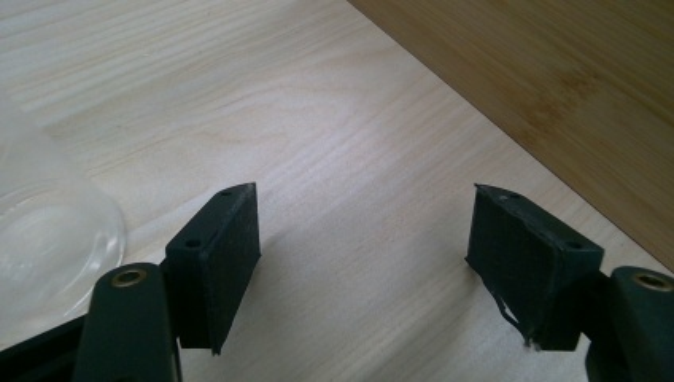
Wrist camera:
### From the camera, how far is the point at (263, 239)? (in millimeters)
Somewhere near 112 millimeters.

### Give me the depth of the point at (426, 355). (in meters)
Its depth is about 0.097 meters.

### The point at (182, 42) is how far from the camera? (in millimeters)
It's roughly 155 millimeters from the lens.

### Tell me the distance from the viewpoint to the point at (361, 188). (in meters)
Maybe 0.121 meters.

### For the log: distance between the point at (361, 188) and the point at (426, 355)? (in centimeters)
I'd say 5.6 centimeters.

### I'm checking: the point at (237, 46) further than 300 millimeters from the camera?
No.

